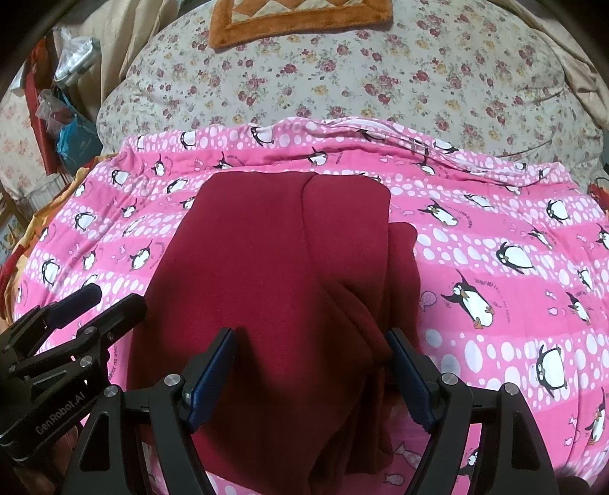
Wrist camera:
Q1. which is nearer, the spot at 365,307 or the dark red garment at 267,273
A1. Between the dark red garment at 267,273 and the spot at 365,307, the nearer to the camera turns out to be the spot at 365,307.

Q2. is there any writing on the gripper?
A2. yes, there's white lettering on its left side.

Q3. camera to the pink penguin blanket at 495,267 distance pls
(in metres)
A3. The pink penguin blanket at 495,267 is at a depth of 0.192 m.

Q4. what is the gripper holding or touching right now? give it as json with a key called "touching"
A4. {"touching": "dark red cloth"}

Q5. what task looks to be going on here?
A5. folding or handling a garment

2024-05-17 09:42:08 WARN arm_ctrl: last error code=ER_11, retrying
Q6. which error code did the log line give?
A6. ER_11

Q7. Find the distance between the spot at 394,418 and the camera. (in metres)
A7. The depth of the spot at 394,418 is 0.125 m.

